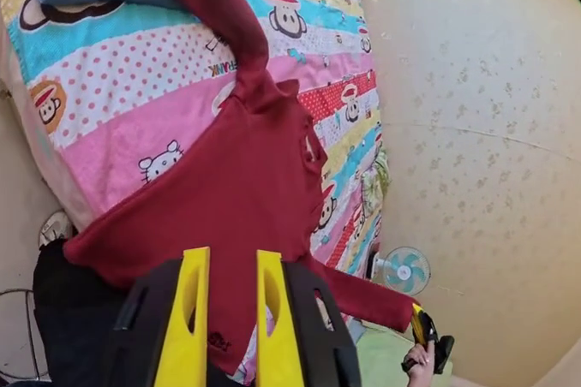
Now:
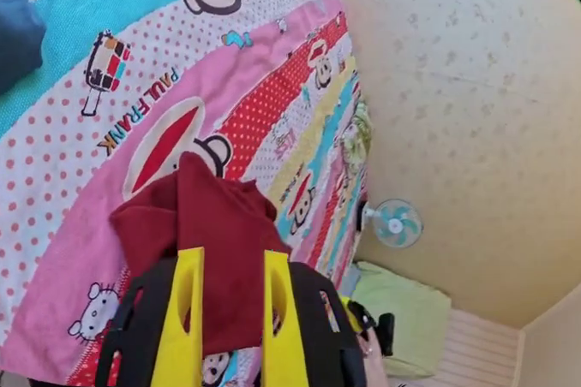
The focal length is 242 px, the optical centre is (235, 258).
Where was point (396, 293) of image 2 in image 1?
[396, 354]
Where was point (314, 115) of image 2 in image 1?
[342, 138]
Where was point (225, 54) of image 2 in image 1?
[288, 61]
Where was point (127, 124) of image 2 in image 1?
[226, 68]
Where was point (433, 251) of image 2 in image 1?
[438, 307]
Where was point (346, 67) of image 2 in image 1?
[372, 116]
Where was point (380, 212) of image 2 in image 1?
[390, 261]
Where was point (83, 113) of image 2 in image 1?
[206, 46]
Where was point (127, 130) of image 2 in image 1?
[225, 71]
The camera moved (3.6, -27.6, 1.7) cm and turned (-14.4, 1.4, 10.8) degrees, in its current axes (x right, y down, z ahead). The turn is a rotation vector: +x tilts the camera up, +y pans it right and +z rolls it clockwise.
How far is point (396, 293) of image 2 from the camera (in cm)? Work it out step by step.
Match in image 1: (396, 354)
Lens distortion: too large to triangulate
Depth ≈ 223.8 cm
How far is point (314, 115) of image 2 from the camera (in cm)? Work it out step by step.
Match in image 1: (342, 138)
Lens distortion: too large to triangulate
Depth ≈ 67.7 cm
